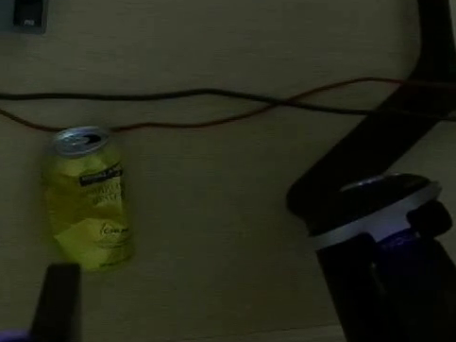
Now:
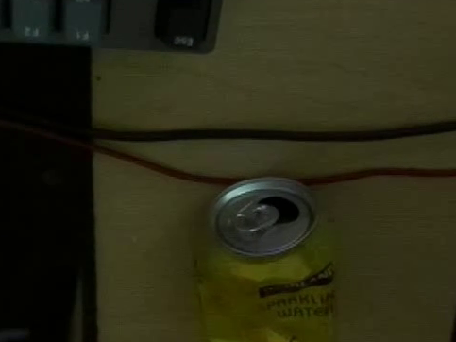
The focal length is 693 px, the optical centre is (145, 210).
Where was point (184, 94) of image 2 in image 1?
[32, 66]
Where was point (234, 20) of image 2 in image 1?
[58, 23]
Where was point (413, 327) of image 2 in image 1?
[186, 243]
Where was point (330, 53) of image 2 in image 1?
[111, 45]
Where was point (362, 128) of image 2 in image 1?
[134, 93]
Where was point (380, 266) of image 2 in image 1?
[158, 193]
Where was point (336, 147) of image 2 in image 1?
[121, 105]
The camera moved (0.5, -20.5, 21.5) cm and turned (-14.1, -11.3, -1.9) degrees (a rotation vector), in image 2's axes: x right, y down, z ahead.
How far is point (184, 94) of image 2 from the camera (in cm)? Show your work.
Match in image 1: (32, 66)
Lens distortion: small
With the camera's turn undone = (32, 66) rotated by (14.1, 11.3, 1.9) degrees = (175, -125)
Parallax in y = -125 - 94 = -219 px
Pixels from centre = -125 - 210 = -335 px
Depth = (focal length · move down - pixels from centre · move ahead) / parallax = (693 · (-20.5) - (-335) · 21.5) / (-219) = (-14206.5 - (-7202.5)) / (-219) = -7004 / (-219) = 32.0 cm
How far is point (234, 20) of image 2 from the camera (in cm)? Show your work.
Match in image 1: (58, 23)
Lens distortion: small
With the camera's turn undone = (58, 23) rotated by (14.1, 11.3, 1.9) degrees = (204, -177)
Parallax in y = -177 - 20 = -197 px
Pixels from centre = -177 - 210 = -387 px
Depth = (focal length · move down - pixels from centre · move ahead) / parallax = (693 · (-20.5) - (-387) · 21.5) / (-197) = (-14206.5 - (-8320.5)) / (-197) = -5886 / (-197) = 29.9 cm
